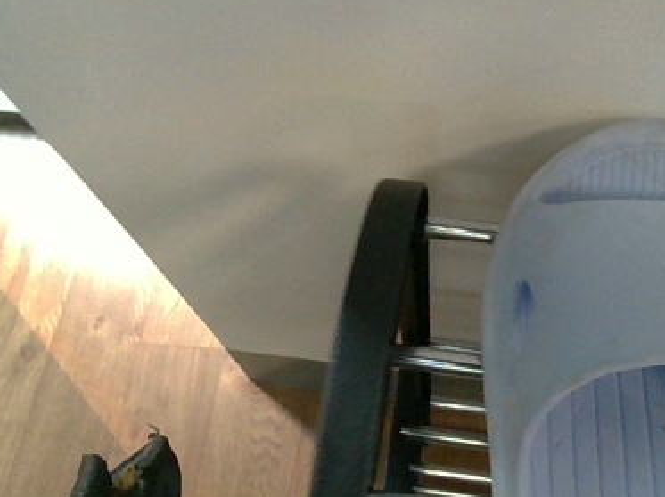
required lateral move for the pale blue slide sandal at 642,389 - Right.
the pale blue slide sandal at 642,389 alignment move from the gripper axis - Right by 8.1 cm and down by 8.4 cm.
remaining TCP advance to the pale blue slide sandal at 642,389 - 13.4 cm.
